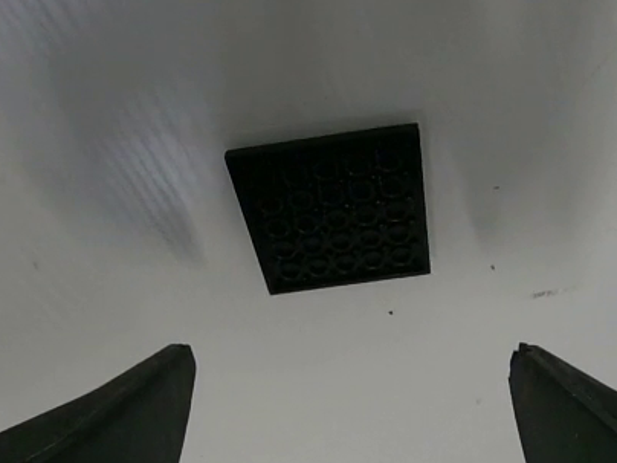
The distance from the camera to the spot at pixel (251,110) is 0.148 m.
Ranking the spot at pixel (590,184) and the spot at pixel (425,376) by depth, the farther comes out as the spot at pixel (425,376).
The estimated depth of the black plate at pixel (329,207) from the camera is 0.164 m.
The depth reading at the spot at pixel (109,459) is 0.099 m.
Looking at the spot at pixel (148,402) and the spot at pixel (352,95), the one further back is the spot at pixel (352,95).
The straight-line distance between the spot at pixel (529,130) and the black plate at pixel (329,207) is 0.056 m.
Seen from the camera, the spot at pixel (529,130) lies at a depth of 0.149 m.
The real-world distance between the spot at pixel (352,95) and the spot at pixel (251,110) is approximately 0.024 m.
